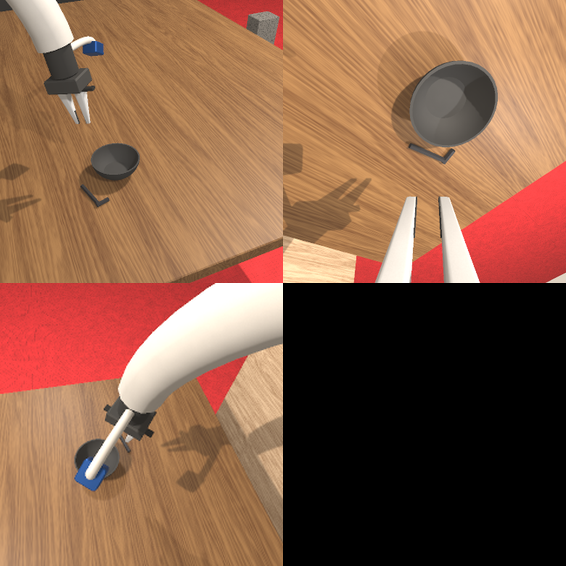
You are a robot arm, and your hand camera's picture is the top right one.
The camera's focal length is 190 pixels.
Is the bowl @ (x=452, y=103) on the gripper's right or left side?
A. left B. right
B
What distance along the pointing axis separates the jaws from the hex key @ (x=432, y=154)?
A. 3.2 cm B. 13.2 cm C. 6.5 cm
B
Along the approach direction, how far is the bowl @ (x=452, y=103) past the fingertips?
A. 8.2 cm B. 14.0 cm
B
